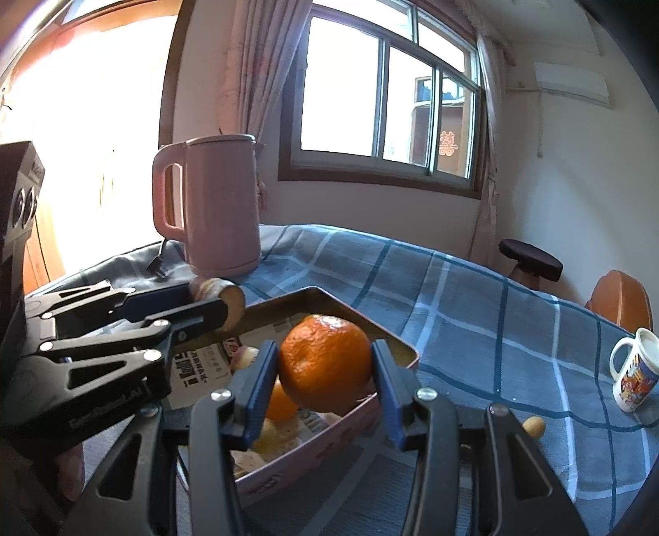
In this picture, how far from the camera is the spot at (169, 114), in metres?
0.726
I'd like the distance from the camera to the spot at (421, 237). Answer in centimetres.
174.0
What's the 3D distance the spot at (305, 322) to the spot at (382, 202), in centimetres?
145.4
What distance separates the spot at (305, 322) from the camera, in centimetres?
12.1
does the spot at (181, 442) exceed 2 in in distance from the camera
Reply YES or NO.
YES
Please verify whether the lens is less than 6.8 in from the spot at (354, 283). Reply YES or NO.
NO
